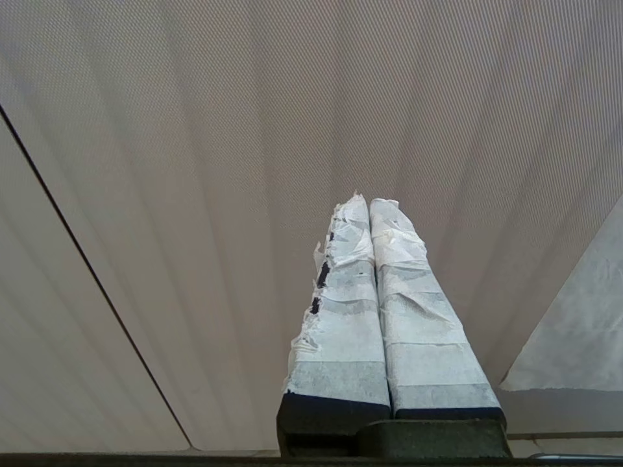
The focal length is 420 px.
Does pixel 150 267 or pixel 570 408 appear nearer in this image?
pixel 150 267

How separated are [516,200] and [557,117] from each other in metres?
0.064

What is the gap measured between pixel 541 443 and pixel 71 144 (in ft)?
2.534

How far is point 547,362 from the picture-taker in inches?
18.51

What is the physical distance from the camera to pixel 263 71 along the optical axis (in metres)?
0.228

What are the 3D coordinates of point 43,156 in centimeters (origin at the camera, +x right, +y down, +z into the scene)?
(-16.6, -4.8, 26.9)

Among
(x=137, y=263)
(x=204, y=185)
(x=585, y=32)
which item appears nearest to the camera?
(x=585, y=32)

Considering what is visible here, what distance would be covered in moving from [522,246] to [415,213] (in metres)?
0.098

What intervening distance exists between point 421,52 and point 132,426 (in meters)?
0.600

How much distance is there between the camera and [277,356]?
44.1 centimetres

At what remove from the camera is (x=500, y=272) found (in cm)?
34.5

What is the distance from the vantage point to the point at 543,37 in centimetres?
21.3

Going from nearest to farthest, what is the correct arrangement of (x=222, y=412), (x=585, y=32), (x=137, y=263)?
(x=585, y=32), (x=137, y=263), (x=222, y=412)

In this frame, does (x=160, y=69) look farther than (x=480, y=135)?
No

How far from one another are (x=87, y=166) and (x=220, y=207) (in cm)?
8.5

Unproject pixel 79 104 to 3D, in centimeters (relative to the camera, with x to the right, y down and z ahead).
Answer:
(-13.1, -7.3, 24.3)

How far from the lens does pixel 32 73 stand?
0.761 ft

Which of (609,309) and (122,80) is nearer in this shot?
(122,80)

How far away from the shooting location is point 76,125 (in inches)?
9.95

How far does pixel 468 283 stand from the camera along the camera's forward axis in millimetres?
354

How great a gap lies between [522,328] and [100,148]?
393 millimetres

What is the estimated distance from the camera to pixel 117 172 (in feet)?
0.905

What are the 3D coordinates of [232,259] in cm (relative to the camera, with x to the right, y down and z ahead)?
(-6.1, 2.1, 33.4)
